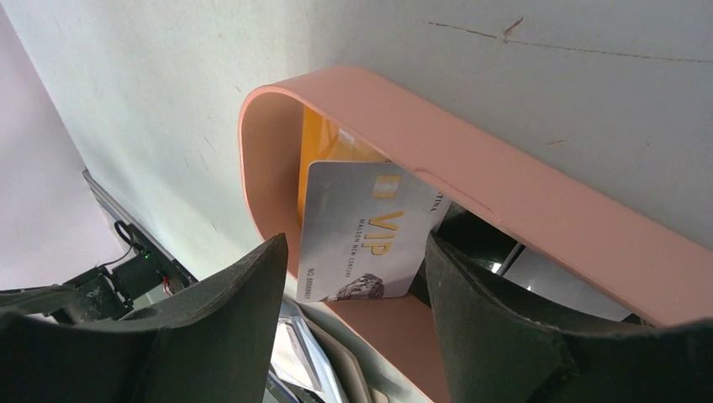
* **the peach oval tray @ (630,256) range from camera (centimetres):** 8.6
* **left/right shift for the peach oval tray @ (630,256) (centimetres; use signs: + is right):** +6.6
